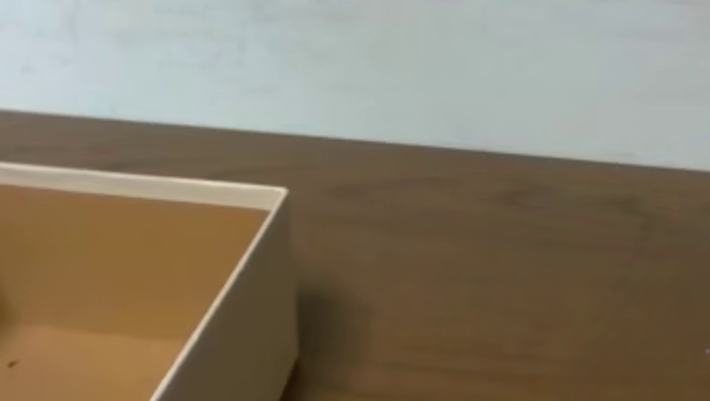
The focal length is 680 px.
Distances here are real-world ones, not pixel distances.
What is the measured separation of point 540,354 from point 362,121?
317mm

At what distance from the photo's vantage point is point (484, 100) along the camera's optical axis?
0.589m

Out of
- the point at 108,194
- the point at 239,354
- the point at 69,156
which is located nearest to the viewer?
the point at 239,354

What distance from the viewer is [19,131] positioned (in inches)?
25.49

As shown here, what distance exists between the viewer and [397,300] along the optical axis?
0.411 meters

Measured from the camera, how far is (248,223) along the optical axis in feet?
1.083

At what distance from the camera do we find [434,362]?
0.360 metres

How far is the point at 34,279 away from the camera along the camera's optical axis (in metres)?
0.373

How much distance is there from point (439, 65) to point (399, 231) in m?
0.175

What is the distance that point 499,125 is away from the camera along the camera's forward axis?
0.596m

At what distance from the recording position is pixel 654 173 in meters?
0.567

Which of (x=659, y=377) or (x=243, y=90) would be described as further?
(x=243, y=90)

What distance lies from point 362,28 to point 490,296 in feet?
0.913

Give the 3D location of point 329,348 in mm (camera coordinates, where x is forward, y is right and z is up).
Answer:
(373, -14, -82)

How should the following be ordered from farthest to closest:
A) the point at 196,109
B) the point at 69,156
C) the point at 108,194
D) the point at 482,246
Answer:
the point at 196,109 → the point at 69,156 → the point at 482,246 → the point at 108,194

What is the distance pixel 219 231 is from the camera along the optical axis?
0.336m

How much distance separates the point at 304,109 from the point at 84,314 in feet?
1.005

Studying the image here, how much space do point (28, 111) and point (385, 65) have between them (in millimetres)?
359

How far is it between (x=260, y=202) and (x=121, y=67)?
387 millimetres

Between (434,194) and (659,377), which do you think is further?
(434,194)

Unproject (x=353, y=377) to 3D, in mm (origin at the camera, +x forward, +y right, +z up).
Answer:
(352, 0, -93)

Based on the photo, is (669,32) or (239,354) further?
(669,32)

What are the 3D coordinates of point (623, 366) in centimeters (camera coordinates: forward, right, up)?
(35.3, 14.8, -9.1)
